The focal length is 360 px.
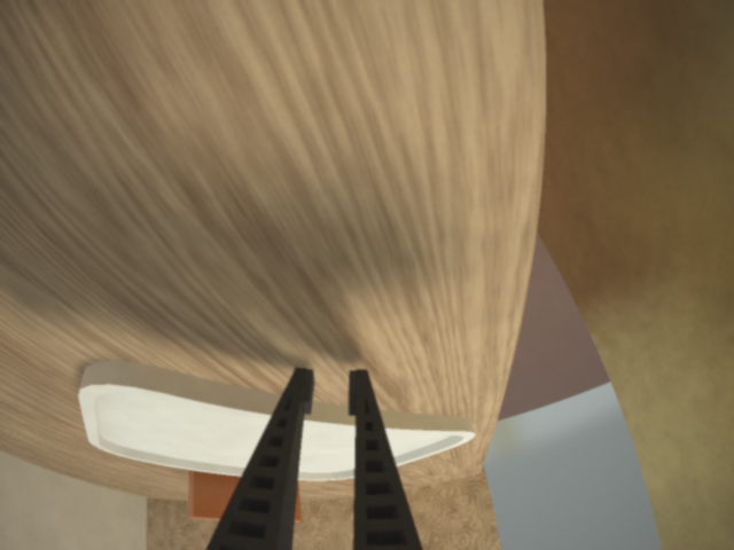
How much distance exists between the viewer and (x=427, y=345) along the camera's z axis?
0.124 m

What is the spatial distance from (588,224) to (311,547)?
917mm

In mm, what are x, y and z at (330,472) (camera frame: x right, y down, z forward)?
(-36, 198, 318)

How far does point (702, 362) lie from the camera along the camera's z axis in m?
0.344

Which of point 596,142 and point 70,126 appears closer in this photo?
point 70,126

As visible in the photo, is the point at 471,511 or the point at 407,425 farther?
the point at 471,511

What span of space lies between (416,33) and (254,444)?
227mm

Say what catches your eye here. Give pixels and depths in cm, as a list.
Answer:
- tray [232, 434]: 18.2 cm

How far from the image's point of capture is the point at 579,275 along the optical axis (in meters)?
0.752

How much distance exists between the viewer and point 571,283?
811 millimetres

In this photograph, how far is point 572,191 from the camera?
0.677 meters

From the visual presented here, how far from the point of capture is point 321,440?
0.671 feet

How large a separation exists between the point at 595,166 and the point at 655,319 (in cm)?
29.7

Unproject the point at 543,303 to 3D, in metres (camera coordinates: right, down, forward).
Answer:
(1.029, 0.164, 1.909)

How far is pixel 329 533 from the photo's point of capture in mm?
628

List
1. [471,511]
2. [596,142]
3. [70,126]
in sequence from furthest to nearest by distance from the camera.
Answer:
[471,511] > [596,142] > [70,126]

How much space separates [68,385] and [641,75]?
65.4 cm

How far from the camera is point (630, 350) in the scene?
22.28 inches
